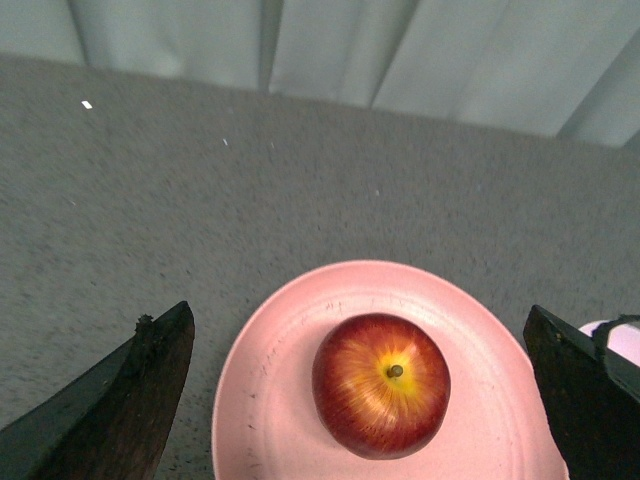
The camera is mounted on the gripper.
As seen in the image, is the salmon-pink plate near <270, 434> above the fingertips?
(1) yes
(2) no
(2)
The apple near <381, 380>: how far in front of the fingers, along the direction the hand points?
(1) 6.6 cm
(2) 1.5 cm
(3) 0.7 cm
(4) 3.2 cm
(1)
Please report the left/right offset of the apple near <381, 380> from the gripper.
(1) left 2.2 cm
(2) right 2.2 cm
(2)
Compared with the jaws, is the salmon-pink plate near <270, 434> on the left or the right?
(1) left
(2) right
(1)
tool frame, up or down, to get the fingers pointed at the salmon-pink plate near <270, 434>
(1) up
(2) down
(2)
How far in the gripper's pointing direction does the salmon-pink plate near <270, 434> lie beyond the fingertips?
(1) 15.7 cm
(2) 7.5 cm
(2)
